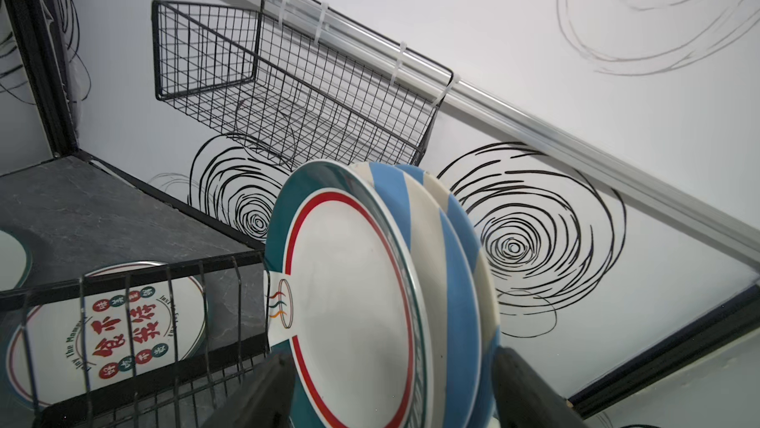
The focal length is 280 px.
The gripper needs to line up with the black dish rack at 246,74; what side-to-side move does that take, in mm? Measured sideways from the fingers, the position of the black dish rack at 246,74 is 200 mm to the left.
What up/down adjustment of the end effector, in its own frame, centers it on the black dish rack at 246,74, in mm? On the wrist cam picture, the black dish rack at 246,74 is away from where the fingers aim, vertically, by 61 mm up.
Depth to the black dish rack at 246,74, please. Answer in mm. The distance between the lens and the black dish rack at 246,74 is 397 mm.
